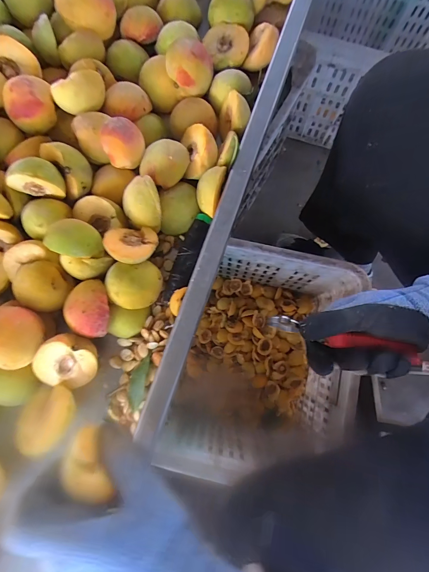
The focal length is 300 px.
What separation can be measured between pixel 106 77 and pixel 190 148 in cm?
15.3

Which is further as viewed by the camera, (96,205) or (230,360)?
(230,360)

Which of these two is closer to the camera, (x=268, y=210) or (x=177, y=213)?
(x=177, y=213)

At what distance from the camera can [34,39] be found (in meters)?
0.37

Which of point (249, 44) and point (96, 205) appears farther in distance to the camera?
point (249, 44)

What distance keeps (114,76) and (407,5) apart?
824 mm

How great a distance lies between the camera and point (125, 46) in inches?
15.25

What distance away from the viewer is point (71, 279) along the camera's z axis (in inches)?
12.82

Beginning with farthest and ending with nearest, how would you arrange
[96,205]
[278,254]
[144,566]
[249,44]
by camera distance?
[278,254] > [249,44] > [96,205] > [144,566]

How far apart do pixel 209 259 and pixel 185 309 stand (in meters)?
0.06

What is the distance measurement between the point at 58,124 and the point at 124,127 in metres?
0.11

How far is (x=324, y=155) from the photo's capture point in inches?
34.43

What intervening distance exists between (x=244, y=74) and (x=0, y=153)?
0.31 meters

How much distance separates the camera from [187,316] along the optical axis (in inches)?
11.58

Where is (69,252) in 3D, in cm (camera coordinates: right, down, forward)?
(-14.3, -3.3, 29.2)

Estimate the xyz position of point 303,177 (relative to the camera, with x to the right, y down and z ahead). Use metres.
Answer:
(0.257, -0.314, 0.854)

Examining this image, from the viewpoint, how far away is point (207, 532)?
0.39 m

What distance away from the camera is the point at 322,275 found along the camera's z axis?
533 mm

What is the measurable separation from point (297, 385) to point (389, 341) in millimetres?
402

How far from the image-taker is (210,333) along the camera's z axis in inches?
27.66

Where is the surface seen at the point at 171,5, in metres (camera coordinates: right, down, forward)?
(-0.061, -0.395, 0.418)

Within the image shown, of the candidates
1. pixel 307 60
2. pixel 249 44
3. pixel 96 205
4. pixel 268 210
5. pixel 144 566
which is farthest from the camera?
pixel 268 210

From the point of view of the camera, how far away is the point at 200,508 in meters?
0.41
